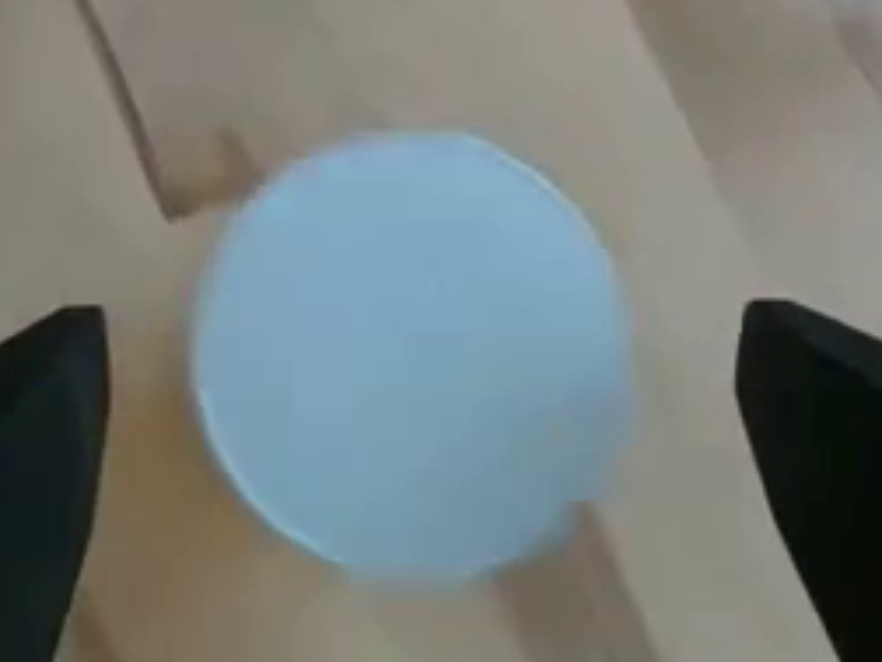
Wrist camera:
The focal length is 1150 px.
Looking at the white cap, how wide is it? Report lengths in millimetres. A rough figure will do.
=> About 45 mm
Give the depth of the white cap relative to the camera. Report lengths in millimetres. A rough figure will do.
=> About 114 mm
